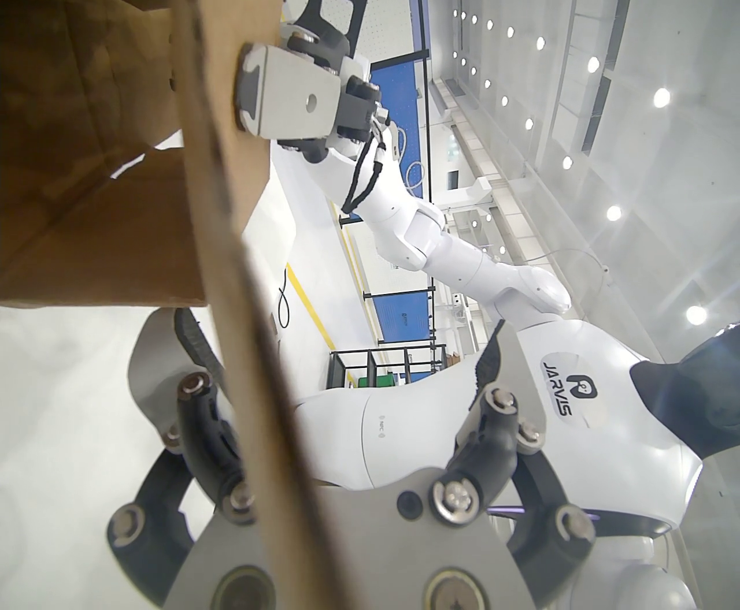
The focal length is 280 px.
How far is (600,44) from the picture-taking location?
2.942 meters

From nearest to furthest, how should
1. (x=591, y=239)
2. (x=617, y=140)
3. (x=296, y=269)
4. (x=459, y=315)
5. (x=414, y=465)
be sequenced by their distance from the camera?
1. (x=414, y=465)
2. (x=296, y=269)
3. (x=617, y=140)
4. (x=591, y=239)
5. (x=459, y=315)

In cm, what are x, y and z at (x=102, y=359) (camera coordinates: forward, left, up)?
(23.1, 22.1, -4.3)

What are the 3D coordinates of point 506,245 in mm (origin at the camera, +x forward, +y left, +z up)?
(5209, -2907, 1235)

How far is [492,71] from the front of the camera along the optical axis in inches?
193.77

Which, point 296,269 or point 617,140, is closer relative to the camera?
point 296,269

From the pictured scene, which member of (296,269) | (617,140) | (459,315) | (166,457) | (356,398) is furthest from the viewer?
(459,315)

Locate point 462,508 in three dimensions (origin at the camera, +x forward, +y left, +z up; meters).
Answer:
(0.054, -0.022, -0.040)

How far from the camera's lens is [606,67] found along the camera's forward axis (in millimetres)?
3002

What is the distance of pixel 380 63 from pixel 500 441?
3054 mm

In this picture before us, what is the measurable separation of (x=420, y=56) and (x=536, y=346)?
2.801 m

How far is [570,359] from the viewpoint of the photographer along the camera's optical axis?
36.1 centimetres

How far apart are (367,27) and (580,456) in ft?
9.943

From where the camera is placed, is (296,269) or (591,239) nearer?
(296,269)

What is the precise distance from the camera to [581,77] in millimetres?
3326

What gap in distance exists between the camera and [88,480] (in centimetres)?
20.5

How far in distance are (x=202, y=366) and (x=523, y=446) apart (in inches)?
3.83

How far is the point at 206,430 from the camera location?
0.216 ft

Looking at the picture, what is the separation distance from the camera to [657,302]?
302.3 centimetres

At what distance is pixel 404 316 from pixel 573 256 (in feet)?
9.186

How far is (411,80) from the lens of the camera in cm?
232.0

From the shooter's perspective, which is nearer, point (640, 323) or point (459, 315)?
point (640, 323)

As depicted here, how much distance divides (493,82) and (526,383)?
279.75 inches
